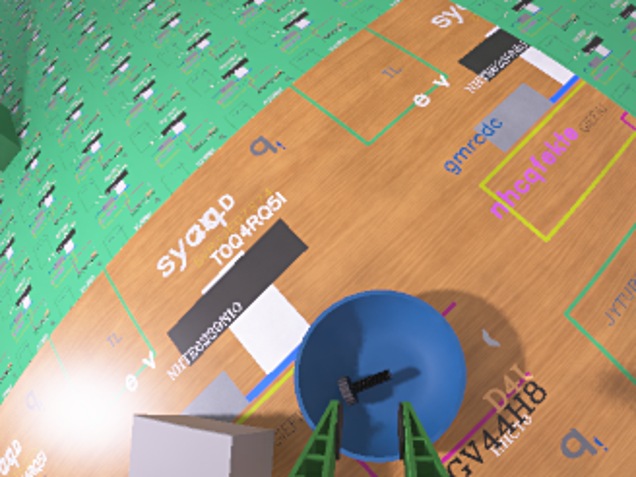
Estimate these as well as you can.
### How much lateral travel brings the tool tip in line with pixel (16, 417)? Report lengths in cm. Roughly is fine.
left: 36 cm

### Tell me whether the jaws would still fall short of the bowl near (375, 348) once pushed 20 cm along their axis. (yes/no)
no

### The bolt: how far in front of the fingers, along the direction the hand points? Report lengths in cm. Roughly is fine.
8 cm

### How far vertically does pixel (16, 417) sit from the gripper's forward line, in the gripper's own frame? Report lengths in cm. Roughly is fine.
down: 13 cm

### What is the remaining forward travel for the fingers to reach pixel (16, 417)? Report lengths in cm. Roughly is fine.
10 cm

